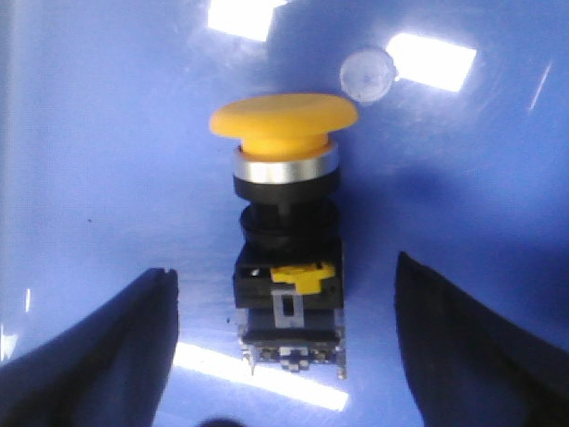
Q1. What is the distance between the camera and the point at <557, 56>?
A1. Approx. 0.123 m

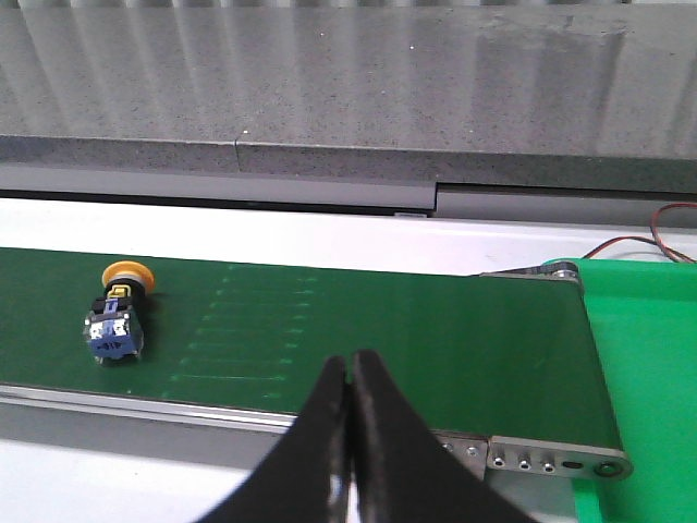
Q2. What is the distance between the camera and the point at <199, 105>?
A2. Approx. 0.696 m

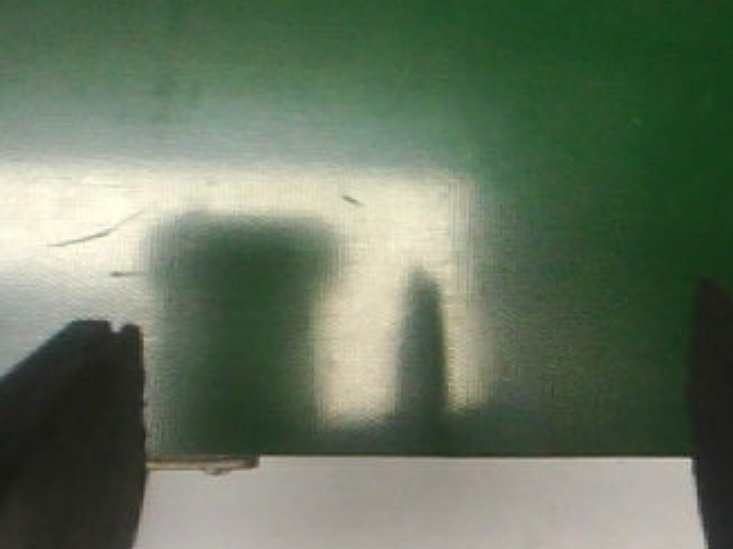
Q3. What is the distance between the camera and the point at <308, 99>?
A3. Approx. 0.232 m

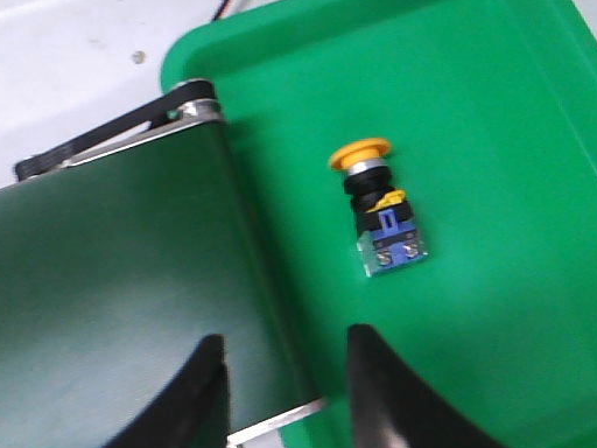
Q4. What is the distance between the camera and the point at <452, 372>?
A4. Approx. 0.333 m

